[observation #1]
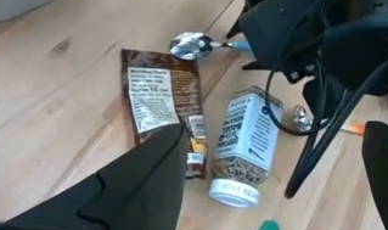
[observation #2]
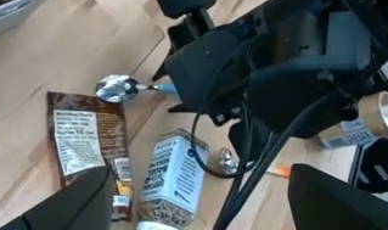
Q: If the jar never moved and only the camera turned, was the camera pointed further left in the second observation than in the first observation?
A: no
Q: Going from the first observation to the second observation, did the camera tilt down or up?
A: up
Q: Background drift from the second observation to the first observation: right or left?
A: right
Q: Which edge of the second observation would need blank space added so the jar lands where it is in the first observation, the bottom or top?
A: bottom
